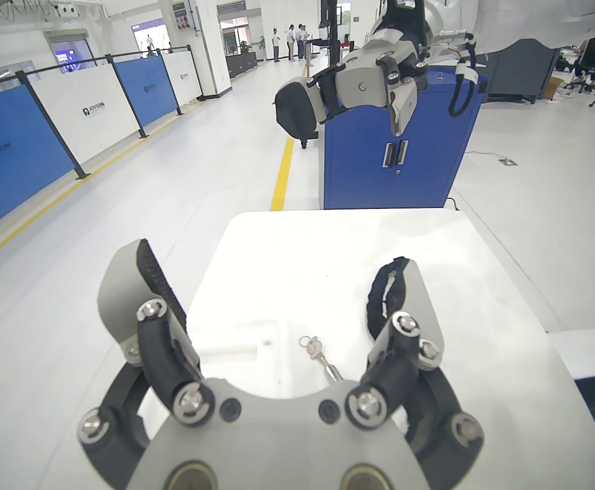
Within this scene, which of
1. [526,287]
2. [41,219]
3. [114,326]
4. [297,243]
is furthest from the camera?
[41,219]

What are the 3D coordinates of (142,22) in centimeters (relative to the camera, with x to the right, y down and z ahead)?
(-332.0, -482.1, 442.4)

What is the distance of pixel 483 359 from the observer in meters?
0.332

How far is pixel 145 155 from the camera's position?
2.936 m

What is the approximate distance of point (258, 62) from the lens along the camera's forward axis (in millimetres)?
6082

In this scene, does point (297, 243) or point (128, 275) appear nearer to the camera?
point (128, 275)

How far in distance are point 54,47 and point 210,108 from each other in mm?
3113

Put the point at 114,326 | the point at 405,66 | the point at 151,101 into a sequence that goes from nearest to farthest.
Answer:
the point at 114,326 < the point at 405,66 < the point at 151,101

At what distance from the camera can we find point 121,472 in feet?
0.166

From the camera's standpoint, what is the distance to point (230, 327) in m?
0.357

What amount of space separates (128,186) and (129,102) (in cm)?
194.5

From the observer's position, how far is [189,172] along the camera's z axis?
7.749 feet

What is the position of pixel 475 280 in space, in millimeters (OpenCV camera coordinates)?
(330, 66, 439)

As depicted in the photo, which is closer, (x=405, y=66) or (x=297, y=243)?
(x=405, y=66)

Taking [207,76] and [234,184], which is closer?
[234,184]

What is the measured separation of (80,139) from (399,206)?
3565 mm

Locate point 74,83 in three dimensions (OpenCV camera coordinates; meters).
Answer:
(-2.606, -1.908, 2.354)

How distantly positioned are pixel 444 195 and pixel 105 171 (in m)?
3.530

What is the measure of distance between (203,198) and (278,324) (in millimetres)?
1828

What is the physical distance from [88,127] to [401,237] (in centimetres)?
379.0

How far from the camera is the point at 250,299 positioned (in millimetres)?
437

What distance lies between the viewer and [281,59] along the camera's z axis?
5.982 meters

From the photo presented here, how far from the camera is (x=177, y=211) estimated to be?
1.813 metres
